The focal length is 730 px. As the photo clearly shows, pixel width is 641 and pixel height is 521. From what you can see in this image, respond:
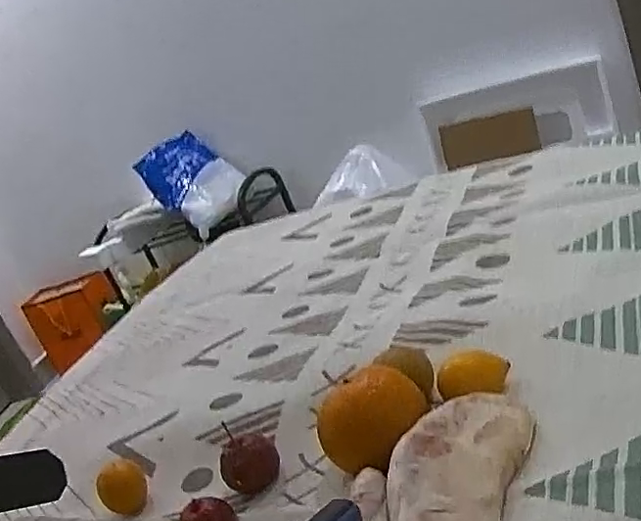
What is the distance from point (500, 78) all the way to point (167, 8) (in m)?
0.982

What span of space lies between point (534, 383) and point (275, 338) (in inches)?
7.07

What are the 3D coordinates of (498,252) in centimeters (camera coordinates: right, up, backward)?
(9.8, 0.5, -39.7)

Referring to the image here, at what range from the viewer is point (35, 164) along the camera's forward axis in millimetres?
2507

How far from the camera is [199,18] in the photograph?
199.4 cm

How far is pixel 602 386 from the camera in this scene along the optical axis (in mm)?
259

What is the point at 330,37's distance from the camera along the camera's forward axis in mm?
1860

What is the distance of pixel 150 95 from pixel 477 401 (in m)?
2.079

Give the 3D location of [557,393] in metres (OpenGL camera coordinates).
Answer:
(0.090, -0.051, -0.267)

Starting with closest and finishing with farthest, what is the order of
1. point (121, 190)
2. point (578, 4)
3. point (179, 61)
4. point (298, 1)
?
point (578, 4) → point (298, 1) → point (179, 61) → point (121, 190)

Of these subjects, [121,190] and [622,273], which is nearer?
[622,273]

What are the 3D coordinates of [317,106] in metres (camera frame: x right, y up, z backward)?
(-0.018, 0.417, -1.966)

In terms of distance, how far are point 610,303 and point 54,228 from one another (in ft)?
8.467

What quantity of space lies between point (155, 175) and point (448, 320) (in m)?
1.773

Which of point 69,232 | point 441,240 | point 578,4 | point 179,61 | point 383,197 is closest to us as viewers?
point 441,240

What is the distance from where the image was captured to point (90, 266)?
2468 mm

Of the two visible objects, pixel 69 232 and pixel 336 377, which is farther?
pixel 69 232

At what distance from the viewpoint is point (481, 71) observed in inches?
68.19

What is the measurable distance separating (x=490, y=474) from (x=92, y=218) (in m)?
2.441

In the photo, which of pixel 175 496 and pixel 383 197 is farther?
pixel 383 197

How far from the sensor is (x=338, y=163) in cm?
201.6

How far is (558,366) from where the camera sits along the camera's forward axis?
0.280 meters

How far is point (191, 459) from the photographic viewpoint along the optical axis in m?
0.346
